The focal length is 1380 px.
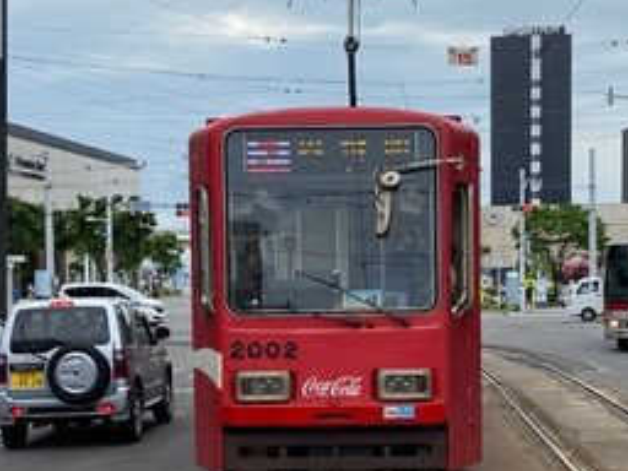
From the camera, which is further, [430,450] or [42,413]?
[42,413]

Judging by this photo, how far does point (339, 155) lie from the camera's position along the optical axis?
1086 cm

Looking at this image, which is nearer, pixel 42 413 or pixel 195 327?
pixel 195 327

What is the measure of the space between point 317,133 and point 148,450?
226 inches

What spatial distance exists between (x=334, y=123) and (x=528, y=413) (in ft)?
26.8

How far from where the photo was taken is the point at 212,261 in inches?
430

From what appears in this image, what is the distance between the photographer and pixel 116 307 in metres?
16.2

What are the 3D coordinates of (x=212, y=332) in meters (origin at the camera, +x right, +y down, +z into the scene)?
(-0.79, 0.76, 10.95)

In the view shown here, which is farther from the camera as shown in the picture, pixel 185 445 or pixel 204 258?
pixel 185 445

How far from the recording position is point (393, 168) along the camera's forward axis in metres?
10.8

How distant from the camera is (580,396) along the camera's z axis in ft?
68.1

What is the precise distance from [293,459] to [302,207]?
1991 millimetres

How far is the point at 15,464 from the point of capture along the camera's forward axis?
14420 millimetres

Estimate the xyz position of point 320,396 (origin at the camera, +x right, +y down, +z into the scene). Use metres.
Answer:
(0.06, 1.23, 10.65)

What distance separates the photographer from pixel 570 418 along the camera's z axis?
57.2 feet

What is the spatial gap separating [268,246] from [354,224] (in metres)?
0.70

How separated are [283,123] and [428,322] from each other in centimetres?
194

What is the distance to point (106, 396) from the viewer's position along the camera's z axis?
15433mm

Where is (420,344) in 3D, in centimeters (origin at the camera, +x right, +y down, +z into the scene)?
(83, 84, 1058)

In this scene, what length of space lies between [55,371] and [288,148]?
18.1 ft

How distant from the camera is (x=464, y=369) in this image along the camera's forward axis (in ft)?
36.2
